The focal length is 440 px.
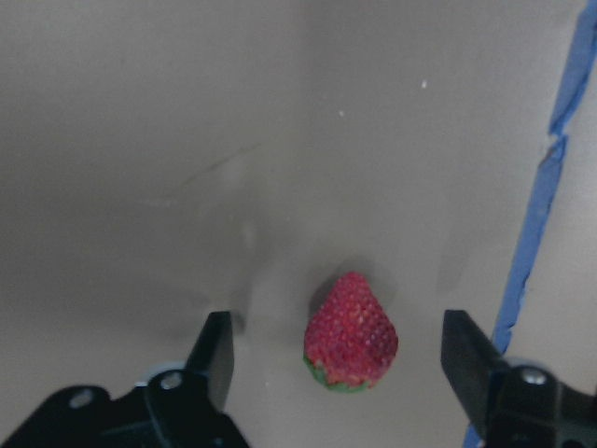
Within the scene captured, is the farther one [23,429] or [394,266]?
[394,266]

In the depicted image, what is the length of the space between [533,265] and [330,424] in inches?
4.26

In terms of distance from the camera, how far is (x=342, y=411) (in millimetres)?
189

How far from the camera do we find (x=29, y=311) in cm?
13.4

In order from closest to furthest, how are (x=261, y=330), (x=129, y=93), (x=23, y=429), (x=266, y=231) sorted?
(x=23, y=429)
(x=129, y=93)
(x=266, y=231)
(x=261, y=330)

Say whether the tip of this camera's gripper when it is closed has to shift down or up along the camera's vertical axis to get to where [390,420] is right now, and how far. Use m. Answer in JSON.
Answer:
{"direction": "down", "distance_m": 0.052}

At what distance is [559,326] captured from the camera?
0.192 metres

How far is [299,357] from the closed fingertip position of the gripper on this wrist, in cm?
2.1

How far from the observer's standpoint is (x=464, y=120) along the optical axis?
133mm

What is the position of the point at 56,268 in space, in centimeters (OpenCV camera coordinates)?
(-7.4, 1.3, 12.9)

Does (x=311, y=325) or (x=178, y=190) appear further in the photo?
(x=311, y=325)

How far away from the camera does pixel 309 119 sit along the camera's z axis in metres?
0.123

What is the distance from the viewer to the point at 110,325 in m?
0.143

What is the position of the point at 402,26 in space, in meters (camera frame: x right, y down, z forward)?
(0.026, -0.052, 0.116)

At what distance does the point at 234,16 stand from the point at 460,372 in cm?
12.1

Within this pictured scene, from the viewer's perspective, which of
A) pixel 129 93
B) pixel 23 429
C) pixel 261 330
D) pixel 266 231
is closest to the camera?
pixel 23 429

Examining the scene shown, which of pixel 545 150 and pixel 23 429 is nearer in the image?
pixel 23 429

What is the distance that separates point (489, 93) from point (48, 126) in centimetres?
12.2

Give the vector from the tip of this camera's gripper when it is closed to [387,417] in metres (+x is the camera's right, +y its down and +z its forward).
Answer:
(0.026, 0.050, 0.039)

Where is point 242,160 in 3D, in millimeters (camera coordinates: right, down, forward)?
(-18, -18, 124)

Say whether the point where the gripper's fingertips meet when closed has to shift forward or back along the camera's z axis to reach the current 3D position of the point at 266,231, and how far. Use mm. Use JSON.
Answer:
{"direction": "back", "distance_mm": 22}

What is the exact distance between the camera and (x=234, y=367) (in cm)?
16.4

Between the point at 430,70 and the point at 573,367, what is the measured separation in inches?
6.73

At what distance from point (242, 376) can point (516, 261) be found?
0.373 ft

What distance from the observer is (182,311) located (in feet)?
0.478

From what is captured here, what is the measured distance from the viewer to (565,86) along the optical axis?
0.440ft

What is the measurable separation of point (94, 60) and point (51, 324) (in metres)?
0.084
